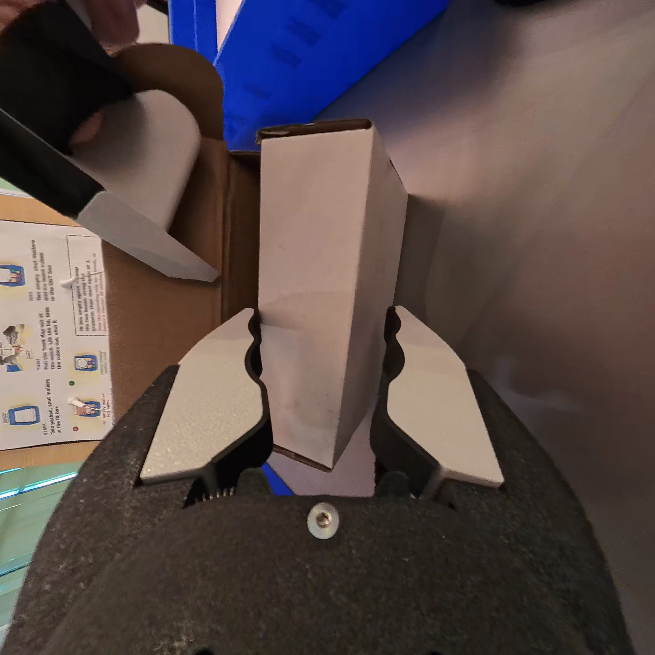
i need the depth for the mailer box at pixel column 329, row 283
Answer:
0.118m
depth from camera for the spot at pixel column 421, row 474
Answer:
0.065m
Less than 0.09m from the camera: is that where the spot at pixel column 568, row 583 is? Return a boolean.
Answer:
true
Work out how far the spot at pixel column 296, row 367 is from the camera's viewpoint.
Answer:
0.133m
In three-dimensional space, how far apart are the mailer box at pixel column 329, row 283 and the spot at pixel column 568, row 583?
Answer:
0.102m
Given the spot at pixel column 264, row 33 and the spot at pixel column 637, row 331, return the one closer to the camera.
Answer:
the spot at pixel column 637, row 331
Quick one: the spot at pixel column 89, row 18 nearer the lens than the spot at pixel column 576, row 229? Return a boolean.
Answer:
true
